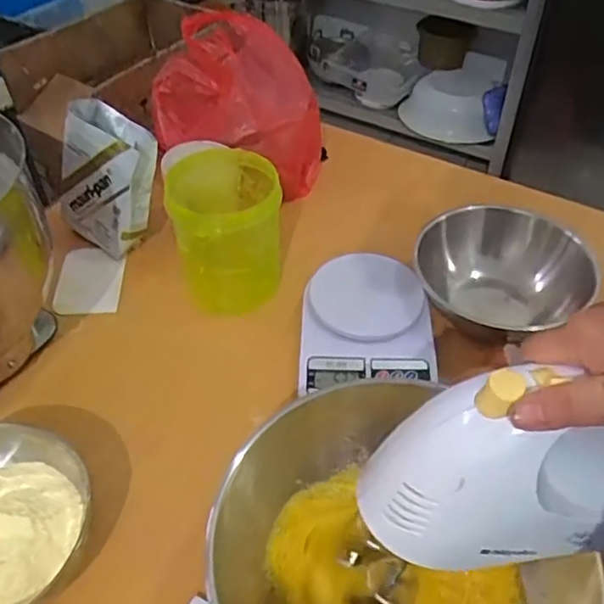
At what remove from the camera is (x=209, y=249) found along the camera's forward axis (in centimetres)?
63.3

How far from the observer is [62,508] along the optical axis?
505mm

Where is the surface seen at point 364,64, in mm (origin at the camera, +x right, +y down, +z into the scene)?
(217, -827, 2151)

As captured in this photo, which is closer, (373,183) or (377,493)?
(377,493)

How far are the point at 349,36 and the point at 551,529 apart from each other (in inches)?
90.35

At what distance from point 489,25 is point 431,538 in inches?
72.60

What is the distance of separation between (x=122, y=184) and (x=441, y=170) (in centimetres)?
45.1

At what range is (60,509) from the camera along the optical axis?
50.4 centimetres

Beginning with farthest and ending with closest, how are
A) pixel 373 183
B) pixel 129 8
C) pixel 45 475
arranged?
1. pixel 129 8
2. pixel 373 183
3. pixel 45 475

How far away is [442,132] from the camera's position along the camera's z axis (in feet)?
6.722

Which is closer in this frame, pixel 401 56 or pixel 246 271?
pixel 246 271

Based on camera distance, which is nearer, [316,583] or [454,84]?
[316,583]

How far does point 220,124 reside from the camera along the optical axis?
817 mm

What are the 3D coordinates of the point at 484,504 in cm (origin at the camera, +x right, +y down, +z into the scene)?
(9.6, 10.6, 32.4)

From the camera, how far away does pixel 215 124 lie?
818 millimetres

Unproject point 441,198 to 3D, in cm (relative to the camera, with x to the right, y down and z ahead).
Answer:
(20.3, -15.2, 90.2)

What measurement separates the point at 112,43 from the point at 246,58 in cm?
42.9

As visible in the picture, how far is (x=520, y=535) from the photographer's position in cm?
33.3

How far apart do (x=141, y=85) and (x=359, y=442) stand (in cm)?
71.8

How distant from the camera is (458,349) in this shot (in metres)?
0.664

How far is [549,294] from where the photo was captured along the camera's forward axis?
0.659 m

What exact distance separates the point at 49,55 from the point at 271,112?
20.30 inches

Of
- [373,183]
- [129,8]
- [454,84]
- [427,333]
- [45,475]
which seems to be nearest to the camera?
[45,475]
